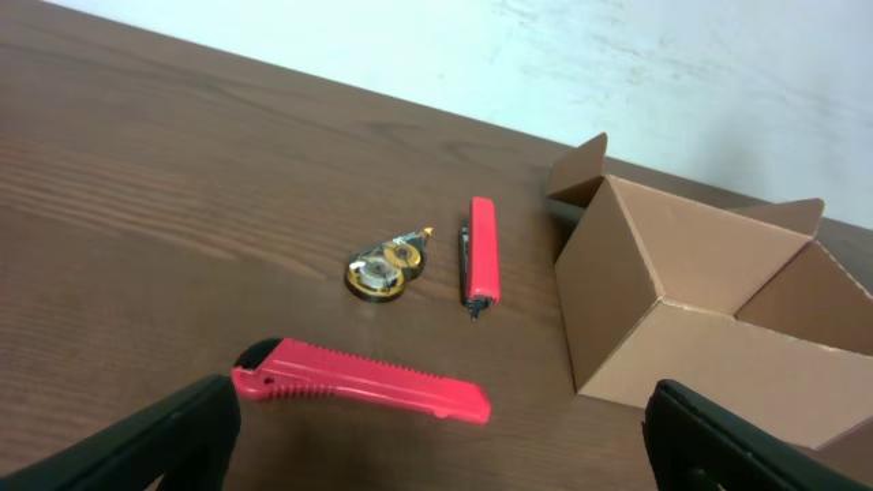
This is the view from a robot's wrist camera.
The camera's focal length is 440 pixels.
Give the straight-line distance between the box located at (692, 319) and the tool tip. No need to be exact.

21 cm

